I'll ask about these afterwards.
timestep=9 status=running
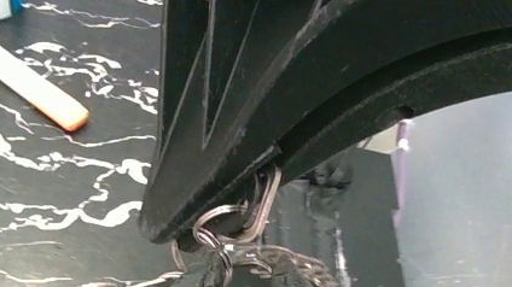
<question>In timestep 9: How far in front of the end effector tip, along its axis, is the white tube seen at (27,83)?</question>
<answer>258 mm</answer>
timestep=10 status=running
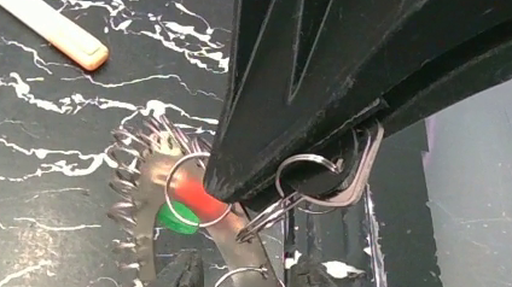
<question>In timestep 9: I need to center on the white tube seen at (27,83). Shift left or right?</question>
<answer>Left</answer>
